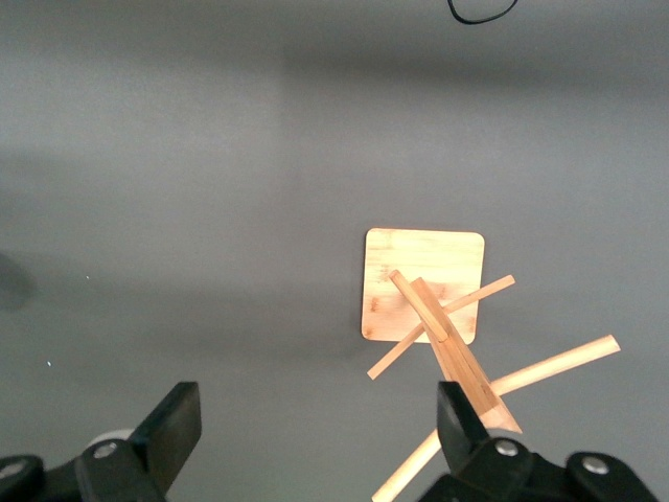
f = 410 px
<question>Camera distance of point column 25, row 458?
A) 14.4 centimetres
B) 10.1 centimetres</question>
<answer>B</answer>
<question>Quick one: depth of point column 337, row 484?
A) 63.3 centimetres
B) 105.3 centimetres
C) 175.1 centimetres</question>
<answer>A</answer>
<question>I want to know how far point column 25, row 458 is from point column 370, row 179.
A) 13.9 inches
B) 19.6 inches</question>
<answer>B</answer>
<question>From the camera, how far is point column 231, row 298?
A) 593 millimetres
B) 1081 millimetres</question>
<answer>A</answer>
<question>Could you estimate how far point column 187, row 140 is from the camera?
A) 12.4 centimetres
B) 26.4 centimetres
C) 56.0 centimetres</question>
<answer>C</answer>
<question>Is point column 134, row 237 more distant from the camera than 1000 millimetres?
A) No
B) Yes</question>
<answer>A</answer>
